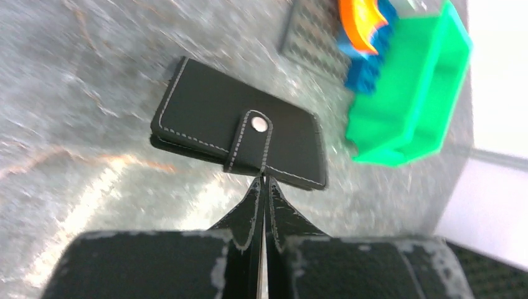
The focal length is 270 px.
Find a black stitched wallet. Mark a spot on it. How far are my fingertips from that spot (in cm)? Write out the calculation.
Where the fingertips would meet: pixel (264, 184), depth ≈ 14.9 cm
Black stitched wallet: pixel (222, 124), depth ≈ 14.8 cm
Forward = object depth - fingertip depth = 14.8 - 14.9 = -0.1 cm
Right of the fingertips ≈ -2.3 cm
Down from the fingertips ≈ -3.3 cm
Distance = √(forward² + right² + down²) = √((-0.1)² + (-2.3)² + (-3.3)²) = 4.0 cm
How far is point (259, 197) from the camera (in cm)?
11.3
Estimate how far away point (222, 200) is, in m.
0.242
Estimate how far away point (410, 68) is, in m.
0.283
